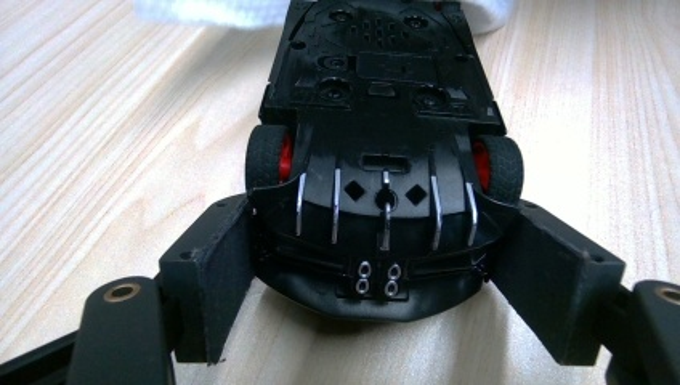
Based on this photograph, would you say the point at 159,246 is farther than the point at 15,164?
No

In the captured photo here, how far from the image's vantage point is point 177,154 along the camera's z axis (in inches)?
5.51

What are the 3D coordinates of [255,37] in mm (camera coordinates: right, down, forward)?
(-42, -78, 174)

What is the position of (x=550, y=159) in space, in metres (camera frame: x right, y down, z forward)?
(0.078, -0.012, 0.127)

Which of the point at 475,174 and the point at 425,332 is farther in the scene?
the point at 425,332

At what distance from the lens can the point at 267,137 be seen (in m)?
0.080

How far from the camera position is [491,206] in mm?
74

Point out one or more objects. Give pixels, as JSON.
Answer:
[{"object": "wipe", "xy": [209, 13]}]

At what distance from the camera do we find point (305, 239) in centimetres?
7.4

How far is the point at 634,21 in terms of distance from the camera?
16.1 centimetres

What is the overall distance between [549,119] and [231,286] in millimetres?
132

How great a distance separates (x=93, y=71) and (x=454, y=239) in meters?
0.187

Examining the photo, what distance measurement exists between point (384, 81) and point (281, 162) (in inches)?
1.40

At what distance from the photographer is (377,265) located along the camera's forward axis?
75mm

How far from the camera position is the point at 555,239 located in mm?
67

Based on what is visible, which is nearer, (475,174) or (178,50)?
(475,174)

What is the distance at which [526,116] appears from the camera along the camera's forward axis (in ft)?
0.453

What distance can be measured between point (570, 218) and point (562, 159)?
2.4 cm
